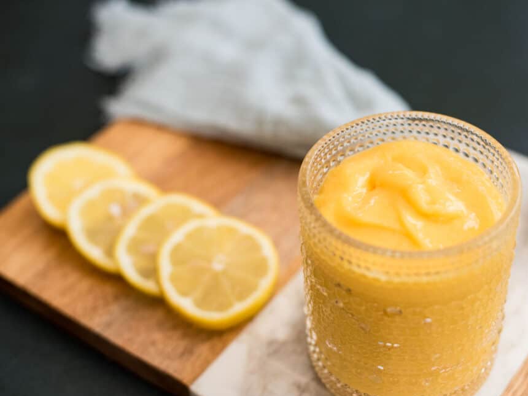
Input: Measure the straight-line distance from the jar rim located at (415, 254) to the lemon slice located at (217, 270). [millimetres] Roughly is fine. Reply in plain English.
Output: distance from the jar rim located at (415, 254) to the lemon slice located at (217, 270) is roughly 136mm
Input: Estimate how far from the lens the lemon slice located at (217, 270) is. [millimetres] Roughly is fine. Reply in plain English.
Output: In camera coordinates, the lemon slice located at (217, 270) has a depth of 507mm.
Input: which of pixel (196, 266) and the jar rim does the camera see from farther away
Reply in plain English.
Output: Depth comparison of pixel (196, 266) and the jar rim: the farther is pixel (196, 266).
